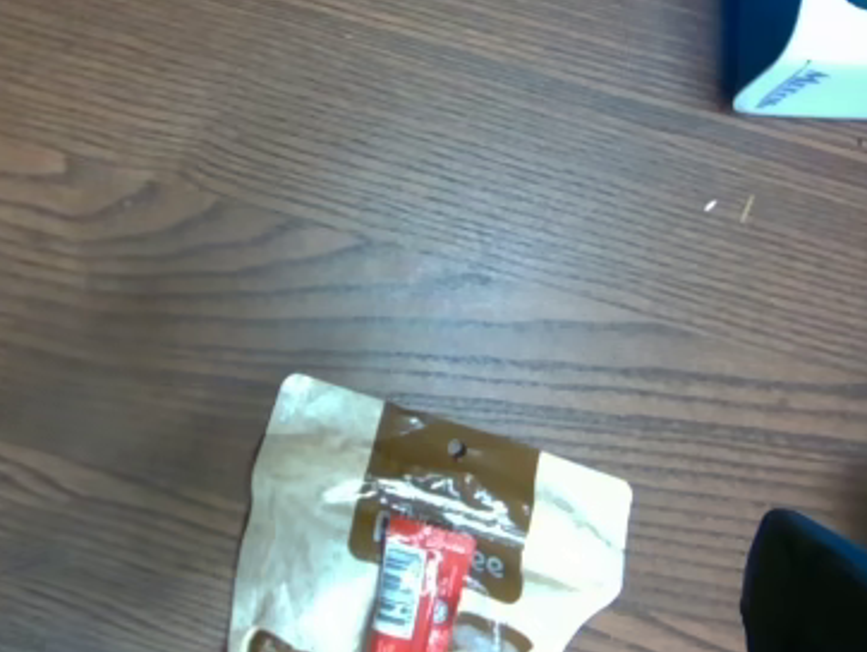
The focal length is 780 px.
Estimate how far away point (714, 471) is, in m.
0.33
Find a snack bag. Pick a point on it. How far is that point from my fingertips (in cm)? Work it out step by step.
Where the fingertips would meet: pixel (311, 558), depth ≈ 9.5 cm
Snack bag: pixel (379, 480), depth ≈ 31.3 cm
Ahead = object depth - fingertip depth = 31.3 - 9.5 = 21.8 cm
Right of the fingertips ≈ 2.5 cm
Down from the fingertips ≈ 4.6 cm
Straight-line distance = sqrt(ahead^2 + right^2 + down^2) = sqrt(21.8^2 + 2.5^2 + 4.6^2) = 22.4 cm
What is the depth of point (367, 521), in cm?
30.5
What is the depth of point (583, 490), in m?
0.33
